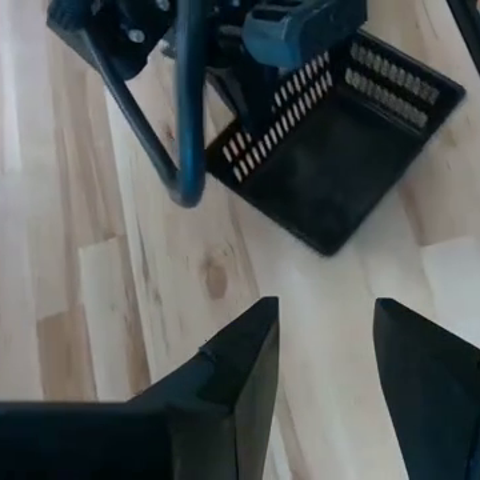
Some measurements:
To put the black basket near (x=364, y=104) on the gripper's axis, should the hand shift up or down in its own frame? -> Move the gripper up.
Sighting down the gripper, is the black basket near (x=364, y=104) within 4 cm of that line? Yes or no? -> no
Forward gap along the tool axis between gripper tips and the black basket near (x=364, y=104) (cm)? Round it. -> I'd say 28 cm.
